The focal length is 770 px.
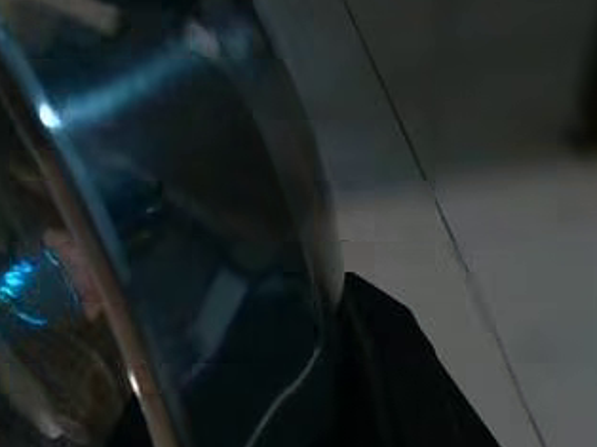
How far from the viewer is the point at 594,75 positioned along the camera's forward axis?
1.00 m

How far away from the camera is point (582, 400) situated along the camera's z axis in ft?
2.84

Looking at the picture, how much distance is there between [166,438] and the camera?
2.41 inches

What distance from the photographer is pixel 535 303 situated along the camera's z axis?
941mm
